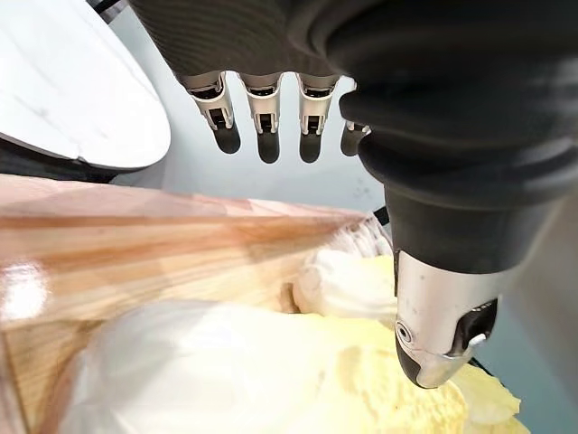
Seen from the camera, point x=411, y=263 lies at a depth of 9 centimeters.
The distance from the camera to point x=531, y=240 is 7 centimeters.
Judging by eye, point x=149, y=377 is 12 centimeters from the camera.
The estimated depth of point x=187, y=393 from the camera is 12 centimeters.
The real-world distance between point x=28, y=385 and point x=411, y=263 is approximately 18 centimeters.
Along the camera's viewing axis, point x=135, y=354 is 13 centimeters out.
Looking through the camera, point x=28, y=385 is about 13 centimeters away.
